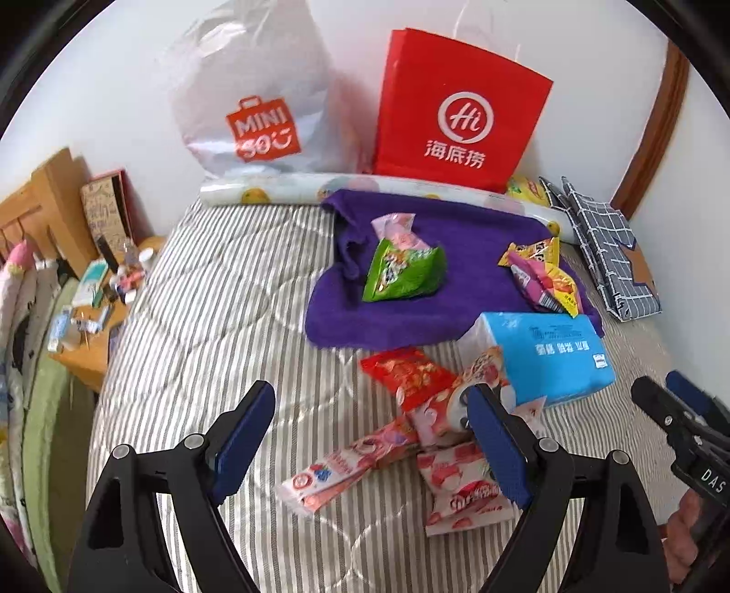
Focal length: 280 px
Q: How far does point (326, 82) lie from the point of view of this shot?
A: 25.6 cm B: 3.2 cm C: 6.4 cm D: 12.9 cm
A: A
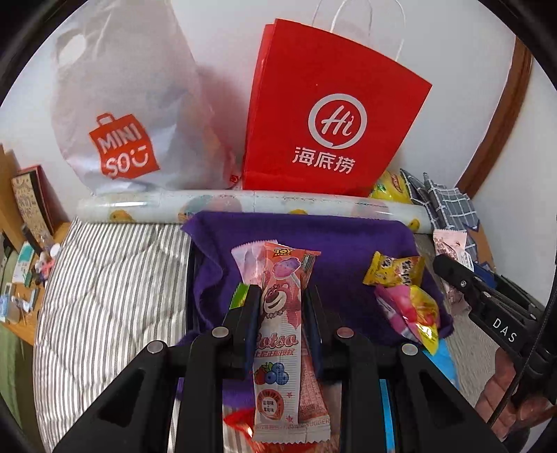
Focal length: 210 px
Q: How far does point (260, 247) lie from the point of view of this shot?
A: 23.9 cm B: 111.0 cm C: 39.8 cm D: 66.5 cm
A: A
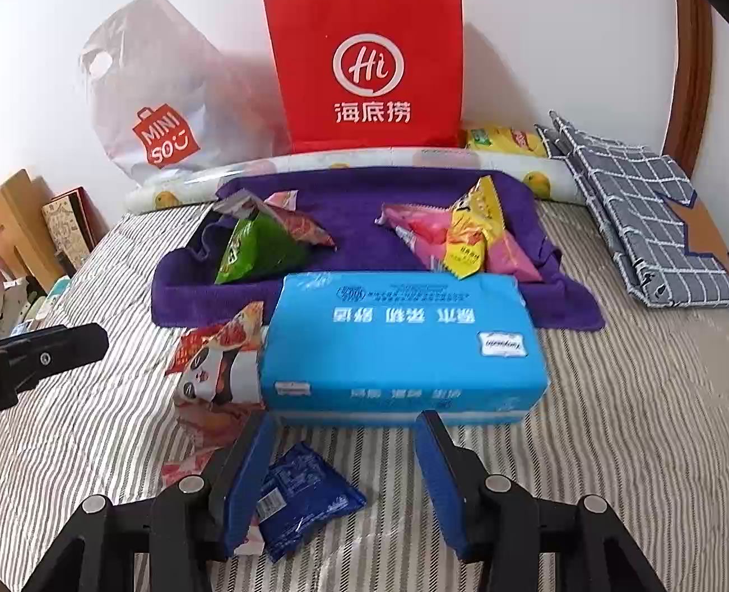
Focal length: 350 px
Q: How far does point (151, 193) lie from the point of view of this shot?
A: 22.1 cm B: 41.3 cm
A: B
